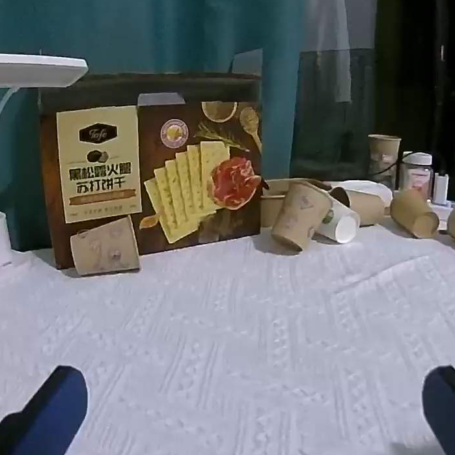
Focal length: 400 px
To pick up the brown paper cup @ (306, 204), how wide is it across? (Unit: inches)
2.3 inches.

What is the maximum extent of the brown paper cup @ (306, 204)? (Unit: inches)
3.7 inches.

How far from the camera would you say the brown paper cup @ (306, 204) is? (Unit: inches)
22.4 inches.

